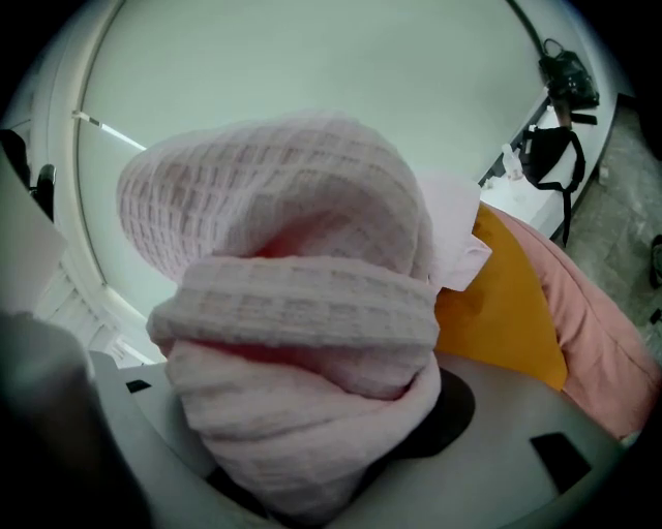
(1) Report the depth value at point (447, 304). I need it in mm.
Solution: That's 156 mm.
